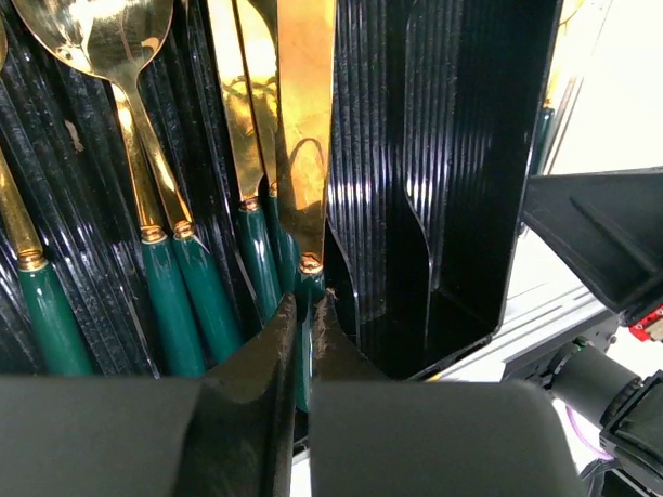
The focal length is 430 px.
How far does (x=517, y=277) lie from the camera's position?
326 millimetres

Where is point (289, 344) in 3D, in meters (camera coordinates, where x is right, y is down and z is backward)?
(-0.010, 0.023, -0.100)

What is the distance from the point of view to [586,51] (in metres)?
0.25

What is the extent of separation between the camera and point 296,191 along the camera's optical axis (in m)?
0.12

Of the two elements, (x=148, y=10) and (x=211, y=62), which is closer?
(x=148, y=10)

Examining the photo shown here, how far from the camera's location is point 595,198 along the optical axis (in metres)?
0.20

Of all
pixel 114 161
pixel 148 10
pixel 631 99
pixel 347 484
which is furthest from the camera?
pixel 631 99

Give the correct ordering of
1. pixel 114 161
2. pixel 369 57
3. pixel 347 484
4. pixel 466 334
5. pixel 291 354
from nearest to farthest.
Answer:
pixel 347 484
pixel 291 354
pixel 114 161
pixel 369 57
pixel 466 334

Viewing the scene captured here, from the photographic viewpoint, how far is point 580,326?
0.42 meters

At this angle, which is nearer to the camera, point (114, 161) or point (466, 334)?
point (114, 161)

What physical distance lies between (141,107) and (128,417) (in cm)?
12.3

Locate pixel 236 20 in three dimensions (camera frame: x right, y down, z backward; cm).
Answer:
(-3.0, -7.3, -13.6)

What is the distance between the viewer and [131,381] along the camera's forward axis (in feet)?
0.11

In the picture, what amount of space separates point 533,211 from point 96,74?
0.647 ft

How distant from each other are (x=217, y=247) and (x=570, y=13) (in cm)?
22.5

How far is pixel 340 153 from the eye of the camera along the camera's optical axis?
0.609ft

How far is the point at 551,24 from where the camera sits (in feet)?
0.52

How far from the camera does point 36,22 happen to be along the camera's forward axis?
10.3 cm

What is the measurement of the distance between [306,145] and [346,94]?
7.0 cm

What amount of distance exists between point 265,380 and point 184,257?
92 millimetres

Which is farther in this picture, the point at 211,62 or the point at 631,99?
the point at 631,99

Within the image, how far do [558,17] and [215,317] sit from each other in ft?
0.57

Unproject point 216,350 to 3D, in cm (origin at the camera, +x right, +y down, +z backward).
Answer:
(-4.7, 4.1, -17.2)
